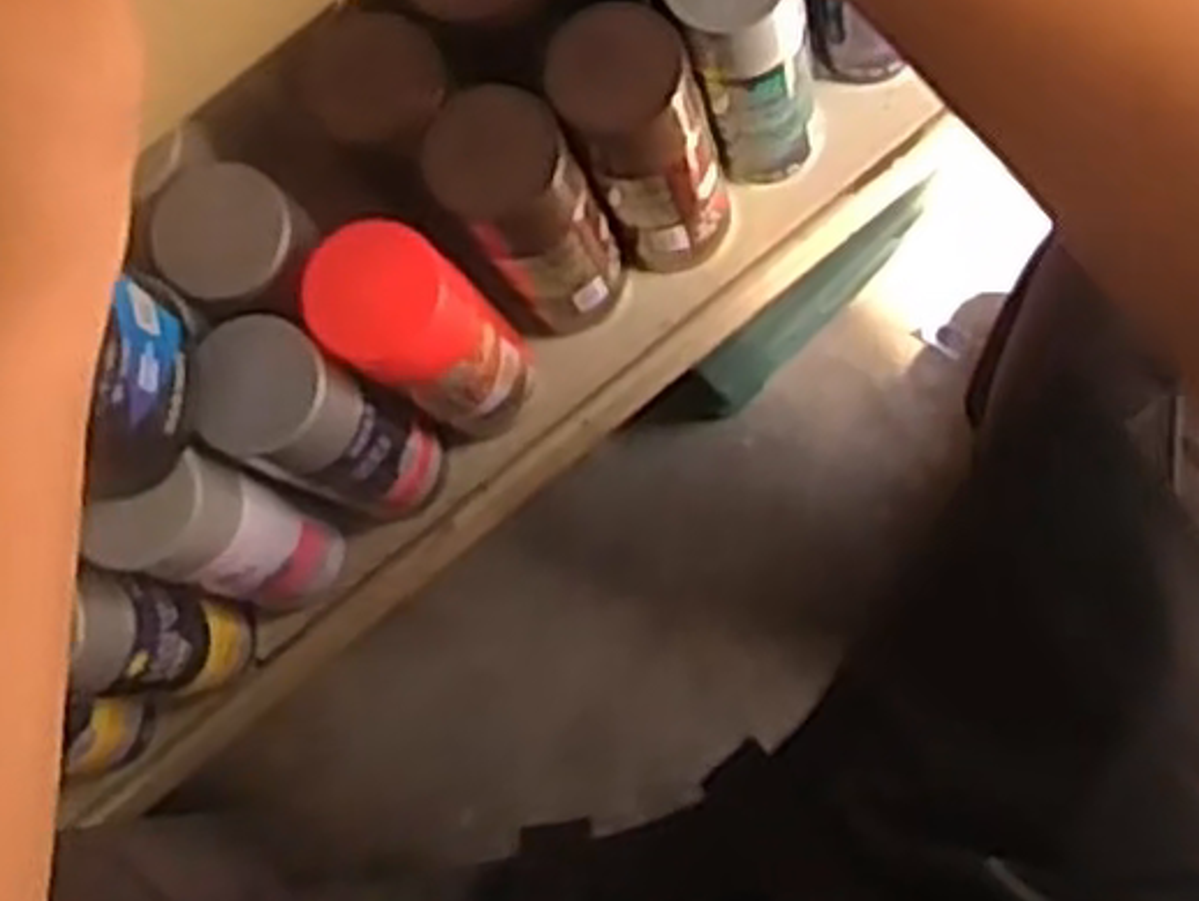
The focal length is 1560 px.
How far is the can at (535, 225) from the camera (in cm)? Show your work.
Edge pixels: (459, 90), (582, 330)
Physical span ≈ 13.1 cm
Span in the image = √((582 − 459)² + (330 − 90)²) = 270 px
Depth = focal length × physical span / span in the image = 1560 × 13.1 / 270 = 75.7 cm
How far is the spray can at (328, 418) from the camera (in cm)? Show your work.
Edge pixels: (192, 359), (444, 475)
Physical span ≈ 13.3 cm
Span in the image = √((444 − 192)² + (475 − 359)²) = 277 px
Depth = focal length × physical span / span in the image = 1560 × 13.3 / 277 = 74.9 cm
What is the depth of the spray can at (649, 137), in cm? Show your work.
Edge pixels: (584, 9), (709, 258)
Physical span ≈ 13.7 cm
Span in the image = √((709 − 584)² + (258 − 9)²) = 279 px
Depth = focal length × physical span / span in the image = 1560 × 13.7 / 279 = 76.6 cm
